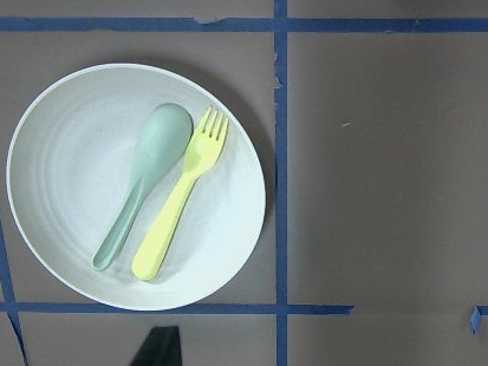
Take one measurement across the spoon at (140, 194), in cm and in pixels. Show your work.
Physical span ≈ 13.3 cm
Edge pixels: (117, 253), (177, 104)
Apparent span = √((177 − 117)² + (253 − 104)²) = 161 px
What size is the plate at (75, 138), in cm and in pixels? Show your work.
Physical span ≈ 19.5 cm
Edge pixels: (7, 187), (264, 187)
Apparent span = 264 − 7 = 257 px
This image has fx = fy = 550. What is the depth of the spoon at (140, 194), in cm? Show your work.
Depth = focal length × physical span ÷ apparent span = 550 × 13.3 ÷ 161 = 45.4 cm
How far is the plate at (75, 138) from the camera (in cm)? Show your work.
Depth = focal length × physical span ÷ apparent span = 550 × 19.5 ÷ 257 = 41.7 cm
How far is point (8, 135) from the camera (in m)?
0.437
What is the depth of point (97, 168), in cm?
44.1
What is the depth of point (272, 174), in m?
0.444
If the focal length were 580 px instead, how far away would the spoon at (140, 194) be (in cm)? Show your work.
Depth = focal length × physical span ÷ apparent span = 580 × 13.3 ÷ 161 = 47.9 cm
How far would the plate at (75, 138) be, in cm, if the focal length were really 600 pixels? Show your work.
Depth = focal length × physical span ÷ apparent span = 600 × 19.5 ÷ 257 = 45.5 cm
